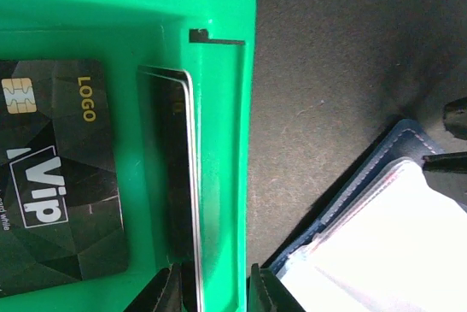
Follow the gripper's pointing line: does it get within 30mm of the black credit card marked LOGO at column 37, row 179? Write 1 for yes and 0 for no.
0

